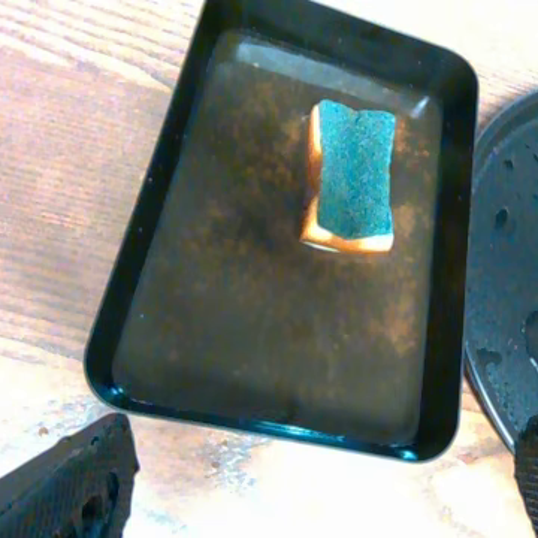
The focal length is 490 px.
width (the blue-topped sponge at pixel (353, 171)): 1.9in
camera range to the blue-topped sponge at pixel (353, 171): 11.5in
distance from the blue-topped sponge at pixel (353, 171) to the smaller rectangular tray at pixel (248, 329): 4.4in
